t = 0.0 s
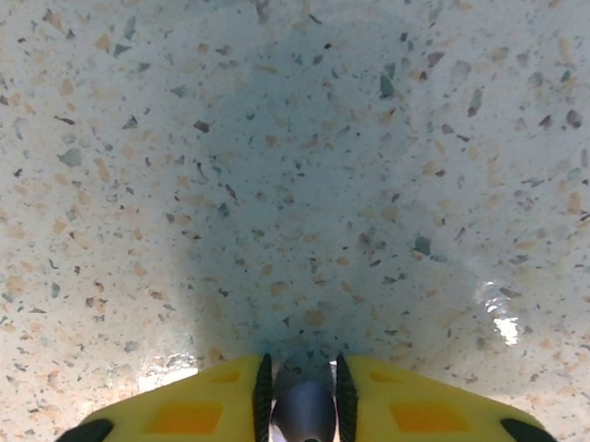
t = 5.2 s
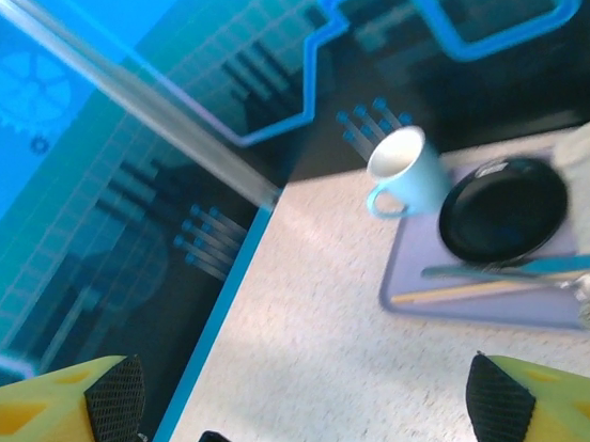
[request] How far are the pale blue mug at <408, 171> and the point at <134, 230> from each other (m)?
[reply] 0.533 m
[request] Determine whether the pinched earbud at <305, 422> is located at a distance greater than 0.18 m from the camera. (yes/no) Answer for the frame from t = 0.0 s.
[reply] No.
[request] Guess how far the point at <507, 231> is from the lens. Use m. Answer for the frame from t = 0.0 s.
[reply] 0.081 m.
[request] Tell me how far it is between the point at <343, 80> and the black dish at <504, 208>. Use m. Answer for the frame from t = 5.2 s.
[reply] ~0.275 m
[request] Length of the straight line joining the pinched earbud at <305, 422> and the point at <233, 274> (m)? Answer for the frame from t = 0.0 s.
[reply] Best guess: 0.034 m.
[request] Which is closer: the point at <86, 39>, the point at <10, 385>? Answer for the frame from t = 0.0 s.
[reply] The point at <86, 39>, I think.
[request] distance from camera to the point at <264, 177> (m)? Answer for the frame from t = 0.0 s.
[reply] 0.081 m.
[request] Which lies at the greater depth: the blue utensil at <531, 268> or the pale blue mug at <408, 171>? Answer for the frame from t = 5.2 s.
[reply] The pale blue mug is further away.
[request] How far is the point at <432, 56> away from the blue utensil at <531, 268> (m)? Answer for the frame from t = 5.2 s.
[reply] I'd say 0.269 m.
